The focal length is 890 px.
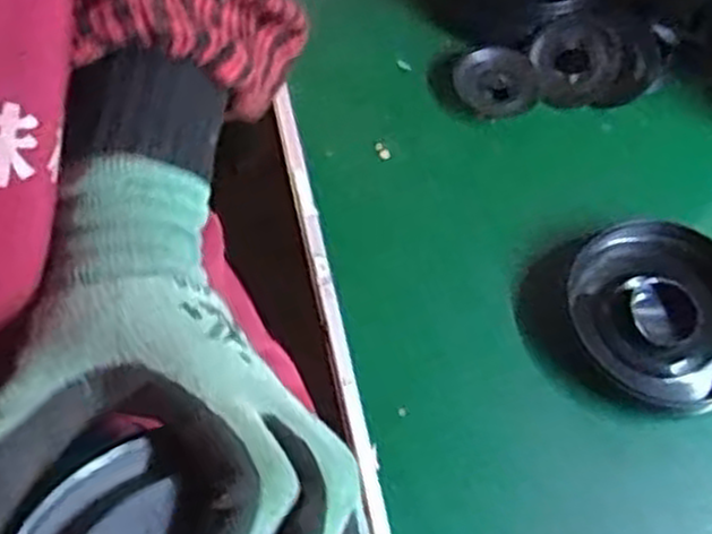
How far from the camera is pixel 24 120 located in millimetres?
263

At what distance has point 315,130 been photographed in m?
0.613

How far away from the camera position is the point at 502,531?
0.498 m

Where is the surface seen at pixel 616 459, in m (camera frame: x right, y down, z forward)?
(0.149, 0.111, 0.518)

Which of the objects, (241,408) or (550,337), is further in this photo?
(550,337)

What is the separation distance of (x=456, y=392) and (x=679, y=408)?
0.129 m

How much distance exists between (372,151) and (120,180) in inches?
12.09

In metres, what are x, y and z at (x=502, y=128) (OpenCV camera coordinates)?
(0.100, -0.095, 0.623)

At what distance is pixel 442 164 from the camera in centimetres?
60.3

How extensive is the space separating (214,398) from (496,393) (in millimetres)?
292

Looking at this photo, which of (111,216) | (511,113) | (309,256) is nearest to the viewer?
(111,216)

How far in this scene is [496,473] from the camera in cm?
51.2

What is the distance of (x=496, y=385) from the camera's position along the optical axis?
1.764 feet

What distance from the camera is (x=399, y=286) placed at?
0.562m

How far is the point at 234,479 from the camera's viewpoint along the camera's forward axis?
0.858 ft

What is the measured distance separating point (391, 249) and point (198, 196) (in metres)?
0.245

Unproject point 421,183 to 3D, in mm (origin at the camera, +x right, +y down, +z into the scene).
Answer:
(43, -55, 596)

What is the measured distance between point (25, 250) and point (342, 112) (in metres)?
0.361

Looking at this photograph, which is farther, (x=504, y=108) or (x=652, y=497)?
(x=504, y=108)

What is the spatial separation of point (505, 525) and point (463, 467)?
0.039 meters

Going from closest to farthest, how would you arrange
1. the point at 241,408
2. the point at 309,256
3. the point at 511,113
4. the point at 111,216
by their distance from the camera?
the point at 241,408
the point at 111,216
the point at 309,256
the point at 511,113

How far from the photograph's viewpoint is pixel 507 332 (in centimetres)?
55.6

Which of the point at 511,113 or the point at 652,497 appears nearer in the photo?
the point at 652,497
